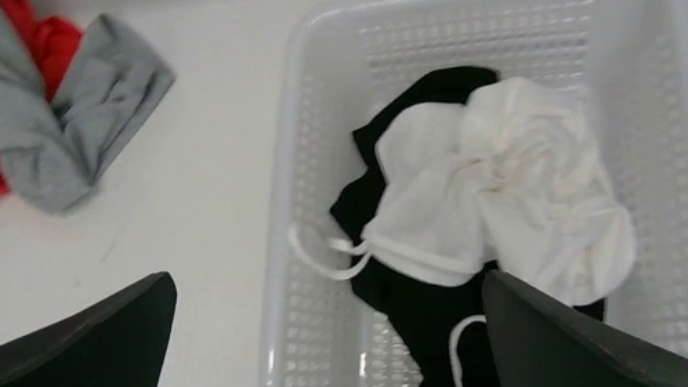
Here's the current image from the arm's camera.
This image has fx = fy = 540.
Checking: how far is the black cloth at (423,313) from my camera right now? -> 35.5cm
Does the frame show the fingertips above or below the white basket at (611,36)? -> below
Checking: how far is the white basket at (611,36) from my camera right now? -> 38.2cm
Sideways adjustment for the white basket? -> right by 20.1cm
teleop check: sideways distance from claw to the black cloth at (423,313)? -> right by 6.2cm
